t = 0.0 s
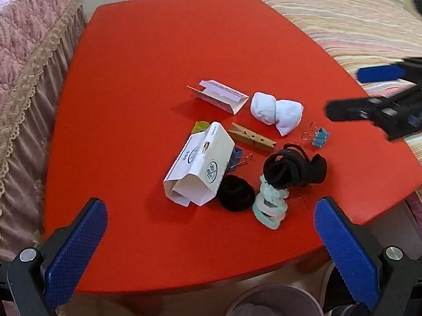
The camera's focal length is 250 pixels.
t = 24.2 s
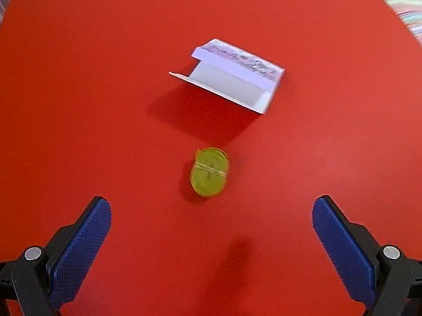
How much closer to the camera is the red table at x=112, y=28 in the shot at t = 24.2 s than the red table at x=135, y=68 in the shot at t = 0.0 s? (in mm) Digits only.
191
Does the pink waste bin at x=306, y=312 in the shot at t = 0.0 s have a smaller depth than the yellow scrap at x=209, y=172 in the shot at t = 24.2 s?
No
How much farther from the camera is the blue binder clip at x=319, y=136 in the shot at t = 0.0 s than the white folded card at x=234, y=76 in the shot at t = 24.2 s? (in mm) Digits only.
111
